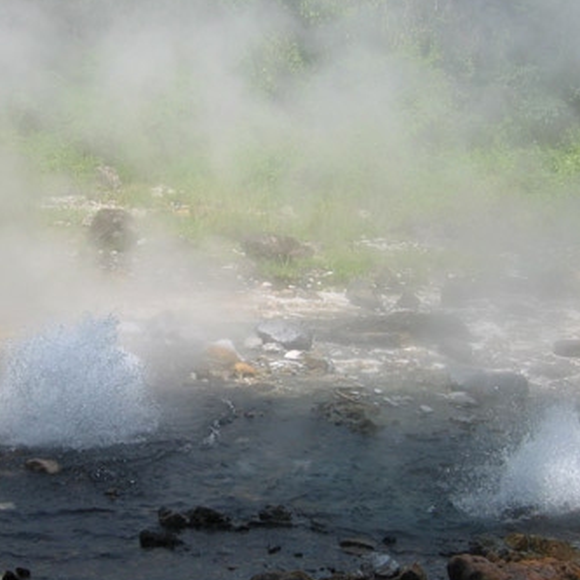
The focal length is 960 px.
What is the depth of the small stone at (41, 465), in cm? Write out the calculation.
Edges: (26, 463), (61, 468)
Actual size ≈ 17.1 cm
Size in the image = √((61 − 26)² + (468 − 463)²) = 35 px
Distance = focal length × actual size ÷ size in the image = 960 × 17.1 ÷ 35 = 469.0 cm
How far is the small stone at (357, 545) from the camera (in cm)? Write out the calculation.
Edges: (338, 543), (376, 544)
Actual size ≈ 15.6 cm
Size in the image = √((376 − 338)² + (544 − 543)²) = 38 px
Distance = focal length × actual size ÷ size in the image = 960 × 15.6 ÷ 38 = 394.1 cm
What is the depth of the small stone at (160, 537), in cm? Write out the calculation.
Edges: (138, 541), (183, 541)
Actual size ≈ 18.4 cm
Size in the image = 183 − 138 = 45 px
Distance = focal length × actual size ÷ size in the image = 960 × 18.4 ÷ 45 = 392.5 cm
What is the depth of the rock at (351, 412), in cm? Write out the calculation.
Edges: (316, 404), (380, 427)
Actual size ≈ 38.5 cm
Size in the image = √((380 − 316)² + (427 − 404)²) = 68 px
Distance = focal length × actual size ÷ size in the image = 960 × 38.5 ÷ 68 = 543.5 cm
